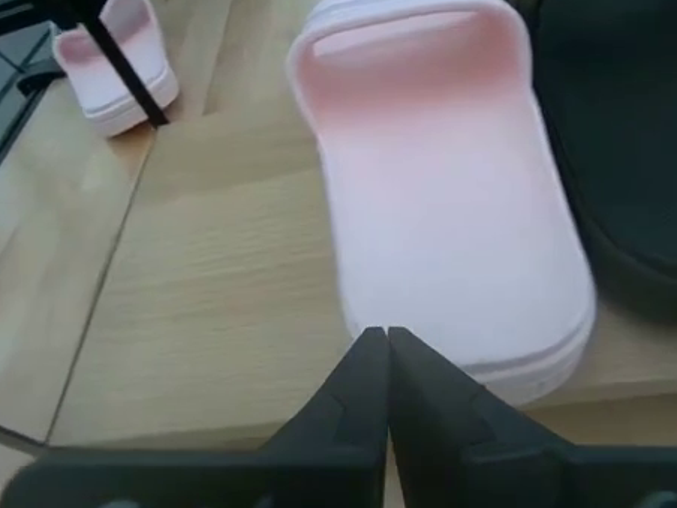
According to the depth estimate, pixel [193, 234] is 23.7 cm from the camera.
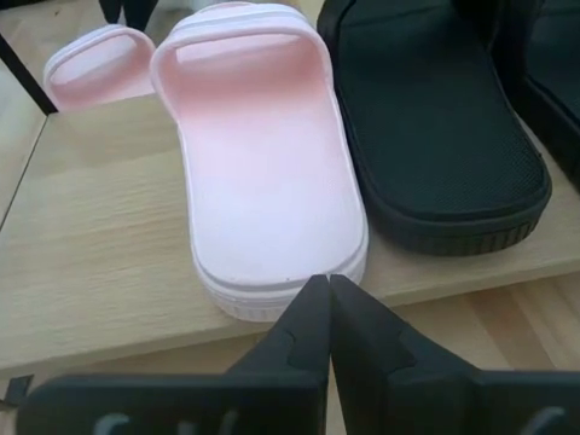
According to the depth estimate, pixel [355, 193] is 17.3 cm from the camera.
